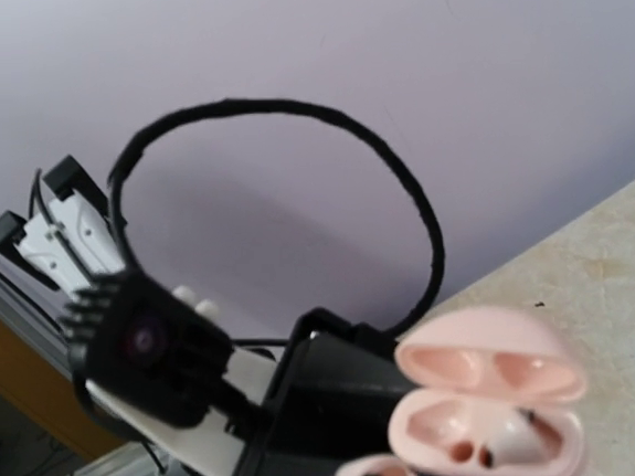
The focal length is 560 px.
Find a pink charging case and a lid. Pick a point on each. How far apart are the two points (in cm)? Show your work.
Pink charging case: at (497, 373), depth: about 12.7 cm
Lid: at (485, 351), depth: about 12.5 cm
Difference across the image: about 0.7 cm
Depth difference = 12.7 - 12.5 = 0.2 cm
Distance = sqrt(difference across the image^2 + depth difference^2) = sqrt(0.7^2 + 0.2^2) = 0.7 cm
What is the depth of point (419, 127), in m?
0.62
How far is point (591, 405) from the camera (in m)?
0.46
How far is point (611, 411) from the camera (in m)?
0.44
